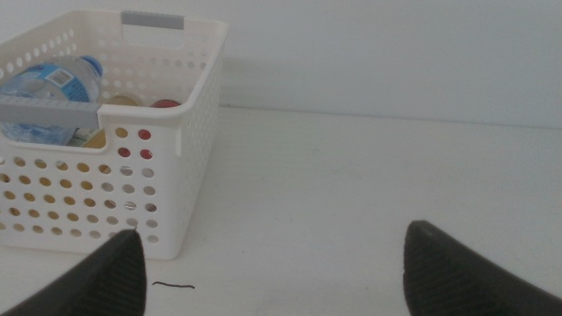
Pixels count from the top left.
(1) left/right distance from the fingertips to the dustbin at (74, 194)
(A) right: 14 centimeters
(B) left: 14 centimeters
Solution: B
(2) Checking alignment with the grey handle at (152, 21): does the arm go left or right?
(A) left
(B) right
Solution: A
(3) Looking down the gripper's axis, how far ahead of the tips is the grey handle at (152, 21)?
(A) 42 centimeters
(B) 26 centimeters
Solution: A
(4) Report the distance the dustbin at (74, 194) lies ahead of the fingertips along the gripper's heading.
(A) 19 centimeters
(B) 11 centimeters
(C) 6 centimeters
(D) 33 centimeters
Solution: A
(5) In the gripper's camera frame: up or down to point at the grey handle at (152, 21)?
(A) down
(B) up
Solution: B
